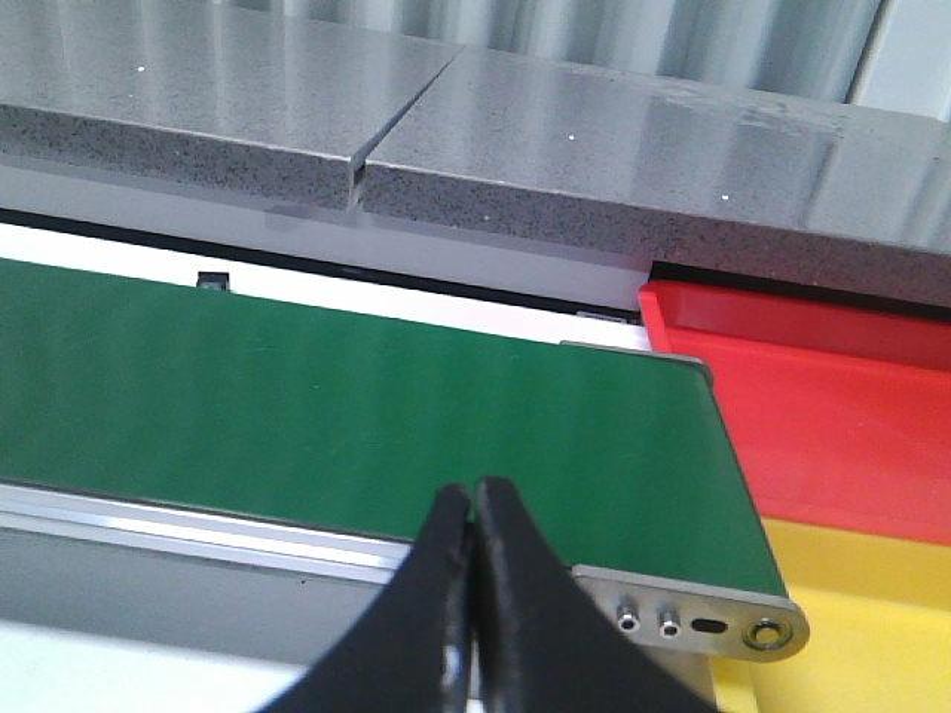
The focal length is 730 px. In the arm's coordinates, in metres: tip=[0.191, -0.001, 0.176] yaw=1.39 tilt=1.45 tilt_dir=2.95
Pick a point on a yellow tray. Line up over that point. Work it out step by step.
Yellow tray: pixel (875, 632)
Spot straight below the gripper: below the image
Offset right in the image ≈ 0.188 m
Offset up in the image ≈ 0.140 m
Image right, in the arm's axes = (cos(yaw), sin(yaw)) = (cos(1.39), sin(1.39)) = (0.180, 0.984)
Image up, in the arm's axes = (-sin(yaw), cos(yaw)) = (-0.984, 0.180)
Move = offset right * image right + offset up * image up = 0.188 * (0.180, 0.984) + 0.140 * (-0.984, 0.180) = (-0.104, 0.210) m
New position = tip + move = (0.191, -0.001) + (-0.104, 0.210) = (0.087, 0.209) m
Length of the move = sqrt((-0.104)^2 + 0.210^2) = 0.234 m
Lined up before moving (within 0.02 m)? 0.234 >= 0.02, so no
